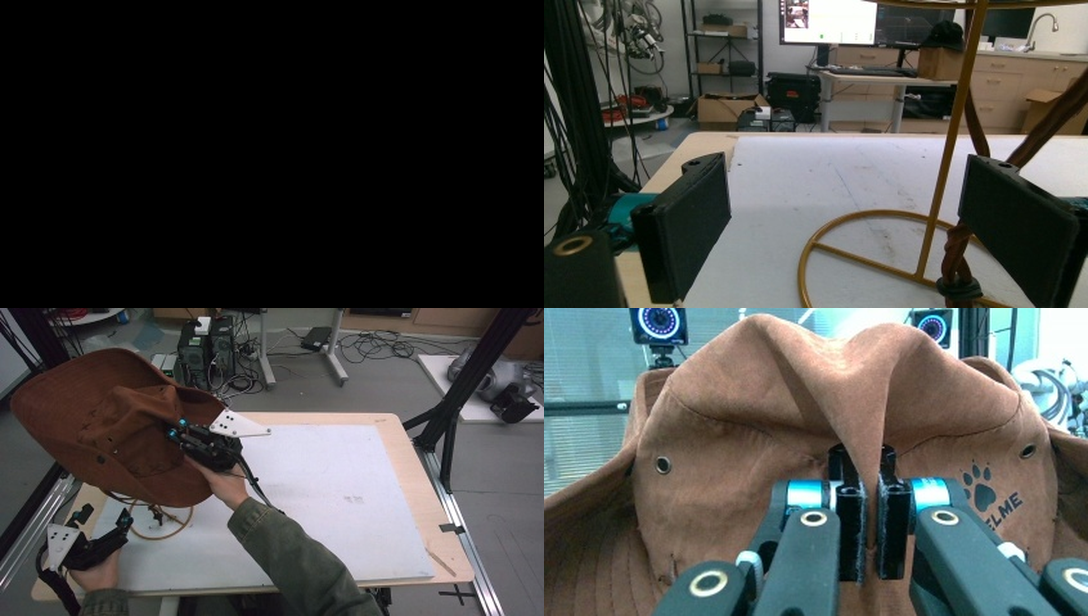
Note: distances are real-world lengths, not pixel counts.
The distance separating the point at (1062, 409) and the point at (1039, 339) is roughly 0.9 metres.
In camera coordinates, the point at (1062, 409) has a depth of 2.3 metres.
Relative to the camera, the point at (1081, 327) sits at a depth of 2.7 metres.
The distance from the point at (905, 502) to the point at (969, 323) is 1.3 metres.
